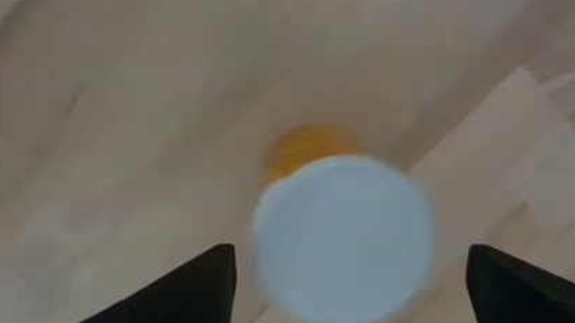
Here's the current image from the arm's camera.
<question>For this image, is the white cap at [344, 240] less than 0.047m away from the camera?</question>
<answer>No.</answer>
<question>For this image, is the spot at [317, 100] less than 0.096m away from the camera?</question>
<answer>No.</answer>
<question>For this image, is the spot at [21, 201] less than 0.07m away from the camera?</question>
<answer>No.</answer>
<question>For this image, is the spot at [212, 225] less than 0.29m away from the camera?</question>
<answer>Yes.</answer>
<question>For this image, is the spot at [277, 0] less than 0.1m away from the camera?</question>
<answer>No.</answer>
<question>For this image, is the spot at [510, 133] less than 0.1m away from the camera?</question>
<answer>No.</answer>
